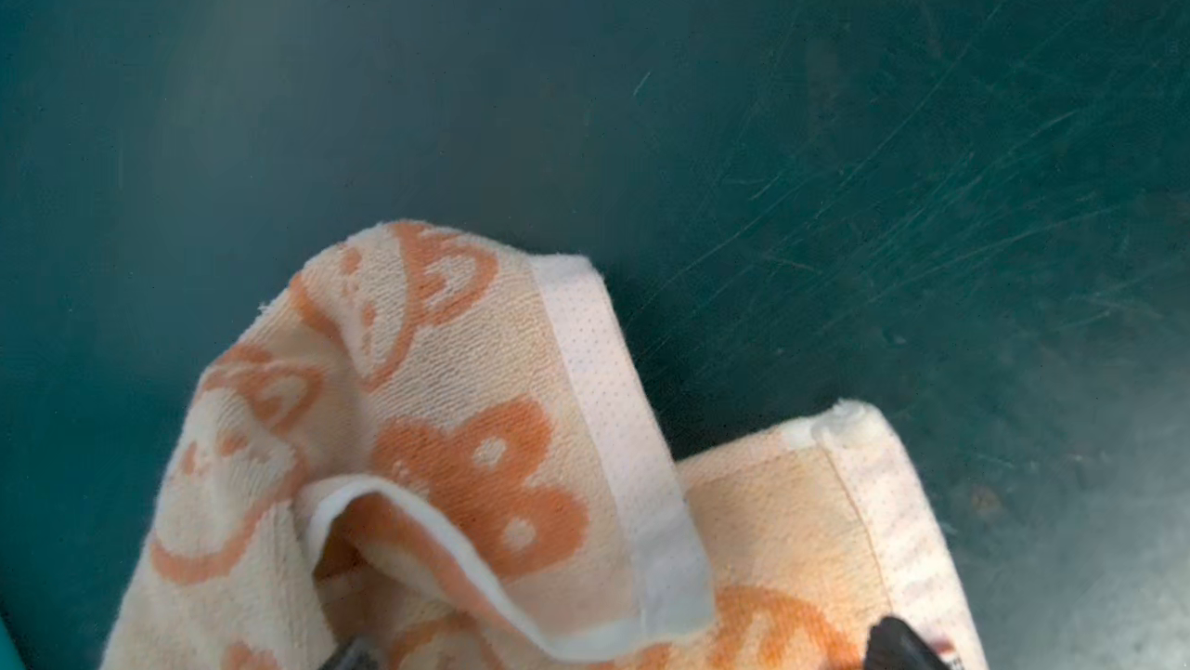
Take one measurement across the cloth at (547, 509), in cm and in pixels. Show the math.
Physical size ≈ 17.1 cm
Endpoints: (156, 509), (928, 509)
Size in the image = 928 - 156 = 772 px
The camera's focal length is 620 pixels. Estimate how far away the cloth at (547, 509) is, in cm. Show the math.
Depth = focal length * physical size / size in the image = 620 * 17.1 / 772 = 13.7 cm
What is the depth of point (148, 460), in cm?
23.3
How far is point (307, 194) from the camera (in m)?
0.203
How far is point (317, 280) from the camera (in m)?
0.160
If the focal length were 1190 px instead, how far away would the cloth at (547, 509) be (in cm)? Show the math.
Depth = focal length * physical size / size in the image = 1190 * 17.1 / 772 = 26.4 cm
